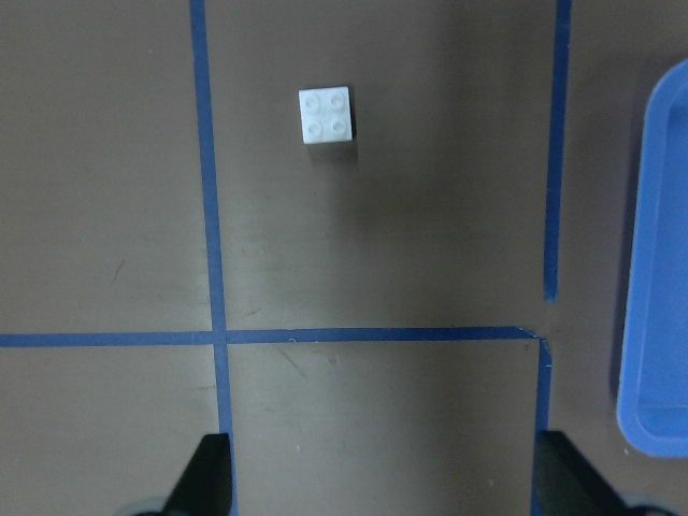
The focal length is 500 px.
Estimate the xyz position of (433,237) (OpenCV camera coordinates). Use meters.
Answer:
(0.058, -0.014, 0.337)

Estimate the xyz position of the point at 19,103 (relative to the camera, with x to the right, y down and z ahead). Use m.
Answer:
(-0.216, -0.101, 0.326)

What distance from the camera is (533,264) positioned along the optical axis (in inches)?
13.33

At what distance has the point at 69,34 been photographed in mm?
319

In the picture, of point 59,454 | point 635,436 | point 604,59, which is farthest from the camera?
point 59,454

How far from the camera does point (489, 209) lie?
33.3 centimetres

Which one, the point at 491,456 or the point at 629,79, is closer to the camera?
the point at 629,79

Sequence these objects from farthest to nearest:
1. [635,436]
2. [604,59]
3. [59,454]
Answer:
[59,454] → [635,436] → [604,59]

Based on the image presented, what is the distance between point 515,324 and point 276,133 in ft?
0.68

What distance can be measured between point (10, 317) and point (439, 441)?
31.8 centimetres

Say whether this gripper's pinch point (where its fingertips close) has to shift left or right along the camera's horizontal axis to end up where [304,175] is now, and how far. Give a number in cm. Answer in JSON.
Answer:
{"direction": "left", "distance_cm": 4.1}

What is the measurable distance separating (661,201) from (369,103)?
204mm

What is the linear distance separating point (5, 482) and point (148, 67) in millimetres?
323

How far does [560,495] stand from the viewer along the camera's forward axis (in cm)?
12.8

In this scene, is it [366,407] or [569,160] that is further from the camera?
[366,407]

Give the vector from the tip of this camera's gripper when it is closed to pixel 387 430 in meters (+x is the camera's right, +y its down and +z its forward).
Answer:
(0.016, 0.067, 0.199)

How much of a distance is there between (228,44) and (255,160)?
75 mm

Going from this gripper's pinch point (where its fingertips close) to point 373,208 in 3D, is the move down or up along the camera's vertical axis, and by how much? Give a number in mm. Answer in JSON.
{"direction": "up", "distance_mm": 91}

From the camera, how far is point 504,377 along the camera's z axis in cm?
35.2

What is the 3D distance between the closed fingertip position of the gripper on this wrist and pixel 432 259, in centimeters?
19.3

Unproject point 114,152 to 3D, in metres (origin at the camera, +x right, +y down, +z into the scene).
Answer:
(-0.154, -0.069, 0.328)

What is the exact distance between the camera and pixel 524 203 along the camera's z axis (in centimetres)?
33.2

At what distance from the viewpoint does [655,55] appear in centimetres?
31.5

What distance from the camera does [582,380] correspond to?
13.84 inches

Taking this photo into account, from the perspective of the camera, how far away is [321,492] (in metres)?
0.37

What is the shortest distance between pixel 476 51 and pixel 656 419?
28.1 centimetres

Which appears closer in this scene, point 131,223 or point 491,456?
point 131,223
